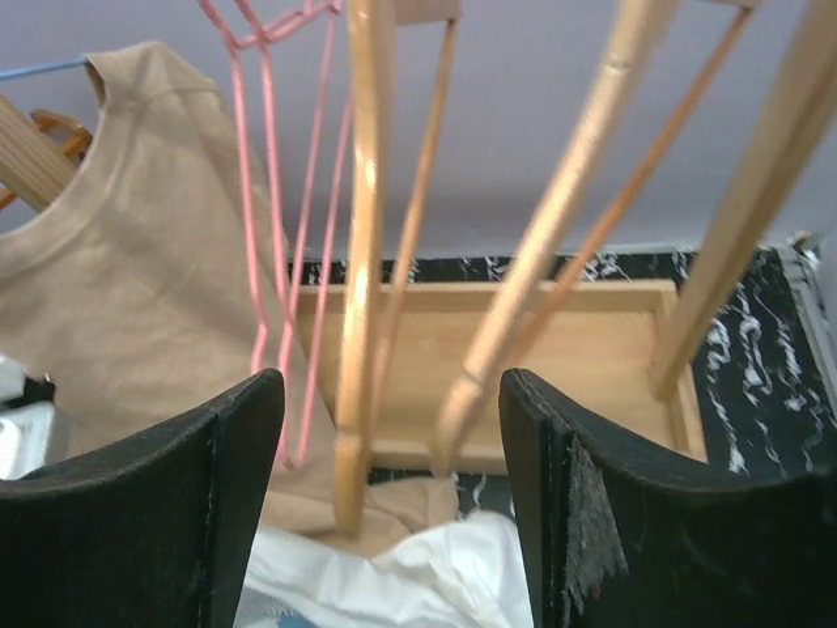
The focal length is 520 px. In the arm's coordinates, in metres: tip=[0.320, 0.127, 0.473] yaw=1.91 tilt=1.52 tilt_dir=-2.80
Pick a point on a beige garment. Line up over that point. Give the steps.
Beige garment: pixel (126, 304)
Going straight down, the gripper lands at: (496, 599)
Error right in the picture ≈ -0.258 m
Error up in the picture ≈ 0.184 m
Picture right, in the arm's axes = (cos(yaw), sin(yaw)) = (cos(1.91), sin(1.91)) = (-0.333, 0.943)
Picture up, in the arm's axes = (-sin(yaw), cos(yaw)) = (-0.943, -0.333)
Move = error right · picture right + error up · picture up = -0.258 · (-0.333, 0.943) + 0.184 · (-0.943, -0.333) = (-0.088, -0.305) m
Target = tip + move = (0.320, 0.127) + (-0.088, -0.305) = (0.232, -0.178) m
Distance to move = √((-0.088)² + (-0.305)²) = 0.317 m
Lined up before the move (within 0.02 m)? 0.317 ≥ 0.02, so no
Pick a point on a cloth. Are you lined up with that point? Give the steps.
Cloth: pixel (454, 576)
Going straight down, the gripper lands at: (496, 599)
Error right in the picture ≈ -0.038 m
Error up in the picture ≈ 0.020 m
Picture right, in the arm's axes = (cos(yaw), sin(yaw)) = (cos(1.91), sin(1.91)) = (-0.333, 0.943)
Picture up, in the arm's axes = (-sin(yaw), cos(yaw)) = (-0.943, -0.333)
Move = error right · picture right + error up · picture up = -0.038 · (-0.333, 0.943) + 0.020 · (-0.943, -0.333) = (-0.006, -0.042) m
Target = tip + move = (0.320, 0.127) + (-0.006, -0.042) = (0.314, 0.085) m
Distance to move = √((-0.006)² + (-0.042)²) = 0.042 m
Lined up (within 0.02 m)? 0.042 ≥ 0.02, so no
